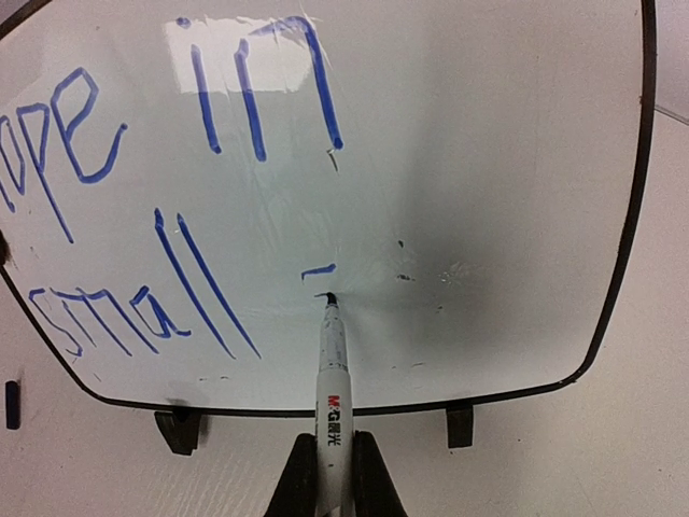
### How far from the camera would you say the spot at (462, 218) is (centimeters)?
~11 cm

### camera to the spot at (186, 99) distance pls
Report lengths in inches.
~4 in

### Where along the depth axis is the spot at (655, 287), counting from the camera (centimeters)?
~20 cm

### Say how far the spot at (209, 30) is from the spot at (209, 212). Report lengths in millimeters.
~59 mm

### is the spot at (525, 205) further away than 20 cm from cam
no

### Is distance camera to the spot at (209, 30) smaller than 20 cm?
yes

